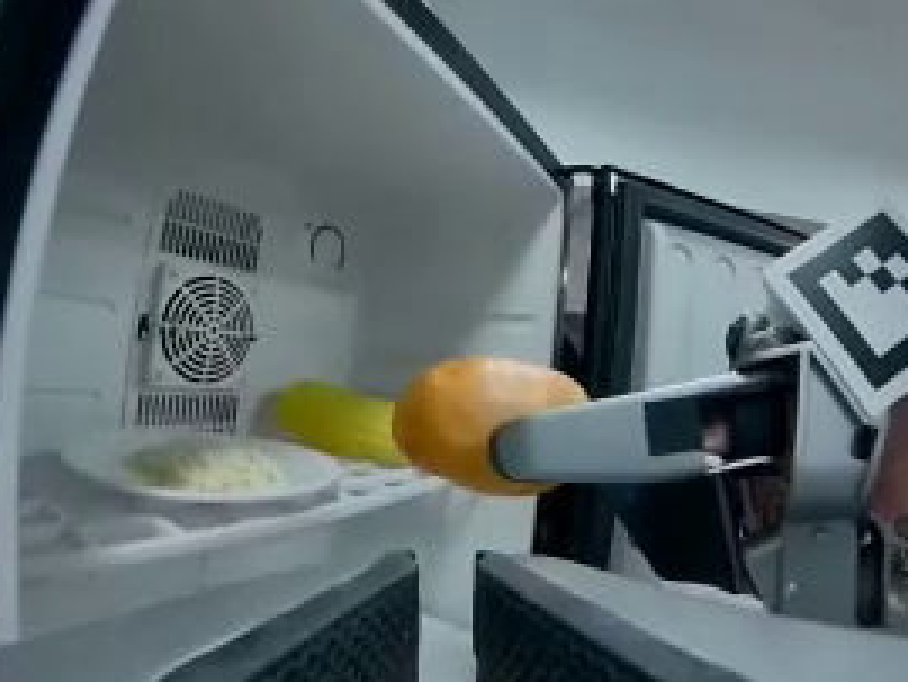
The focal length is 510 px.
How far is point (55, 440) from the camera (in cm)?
26.7
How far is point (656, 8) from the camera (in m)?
2.765
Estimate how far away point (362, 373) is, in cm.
49.5
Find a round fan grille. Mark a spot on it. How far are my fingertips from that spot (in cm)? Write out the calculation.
Where the fingertips would meet: pixel (478, 529), depth ≈ 11.0 cm
Round fan grille: pixel (210, 332), depth ≈ 35.8 cm
Forward = object depth - fingertip depth = 35.8 - 11.0 = 24.8 cm
Right of the fingertips ≈ -18.0 cm
Down from the fingertips ≈ -2.6 cm
Distance = √(forward² + right² + down²) = √(24.8² + (-18.0)² + (-2.6)²) = 30.8 cm
